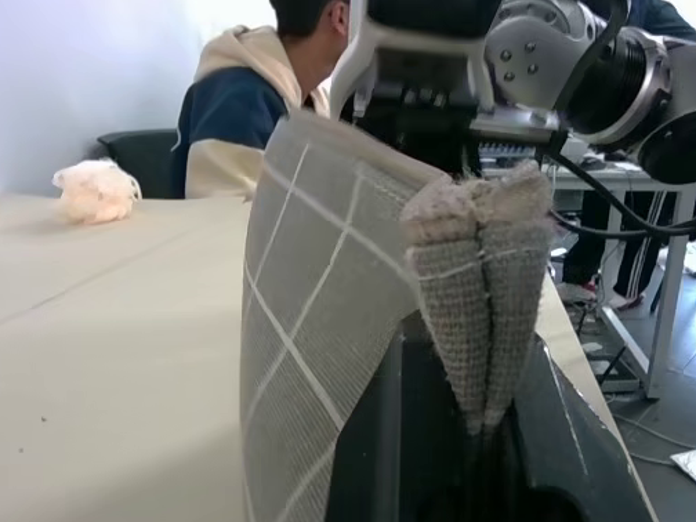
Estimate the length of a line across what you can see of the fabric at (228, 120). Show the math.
True size ≈ 27.8 cm
Edge pixels: (174, 179), (287, 58)
Apparent size = √((287 − 174)² + (179 − 58)²) = 166 px
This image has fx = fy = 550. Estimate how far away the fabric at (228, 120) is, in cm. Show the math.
Depth = focal length × true size ÷ apparent size = 550 × 27.8 ÷ 166 = 92.1 cm
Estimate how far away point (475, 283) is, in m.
0.06
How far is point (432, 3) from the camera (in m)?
0.19
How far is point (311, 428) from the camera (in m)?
0.12
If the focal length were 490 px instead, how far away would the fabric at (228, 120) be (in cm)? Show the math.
Depth = focal length × true size ÷ apparent size = 490 × 27.8 ÷ 166 = 82.1 cm
